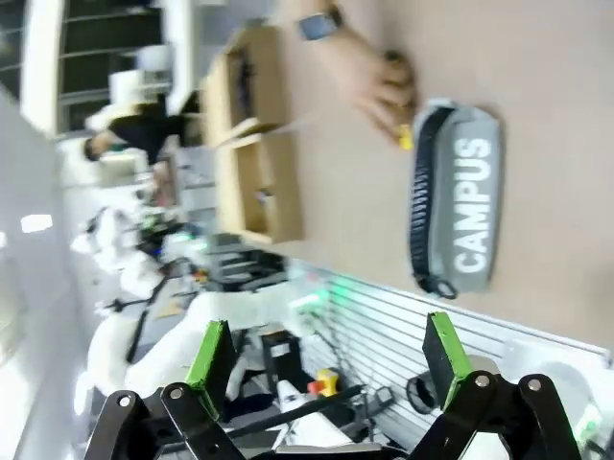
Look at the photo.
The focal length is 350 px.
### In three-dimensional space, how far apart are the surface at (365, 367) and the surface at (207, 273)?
180.2 centimeters

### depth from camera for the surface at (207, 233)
248.0 centimeters

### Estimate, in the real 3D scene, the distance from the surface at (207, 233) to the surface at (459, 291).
229.5 centimeters

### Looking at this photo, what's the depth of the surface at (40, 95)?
426.2 centimeters

